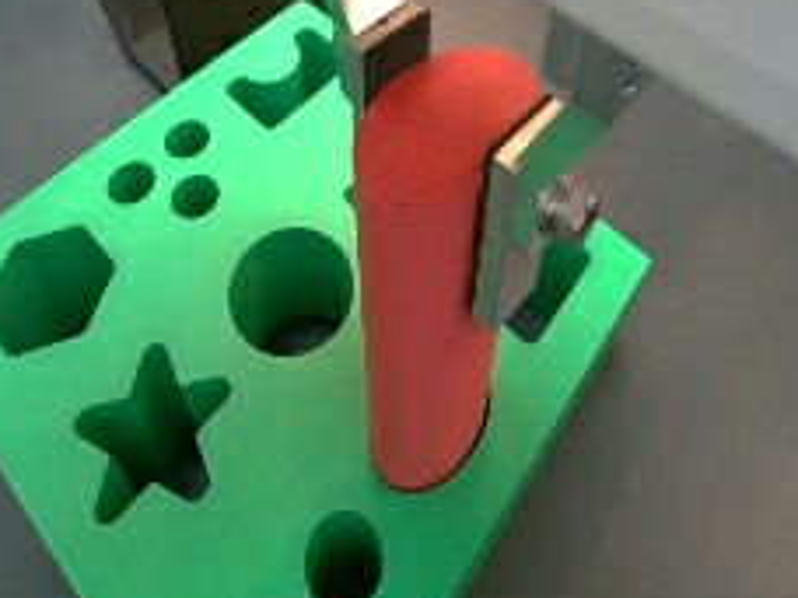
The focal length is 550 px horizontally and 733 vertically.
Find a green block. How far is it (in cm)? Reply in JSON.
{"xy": [288, 543], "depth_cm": 19.0}
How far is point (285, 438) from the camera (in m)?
0.206
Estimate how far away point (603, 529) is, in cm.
25.0
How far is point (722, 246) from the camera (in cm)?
32.8
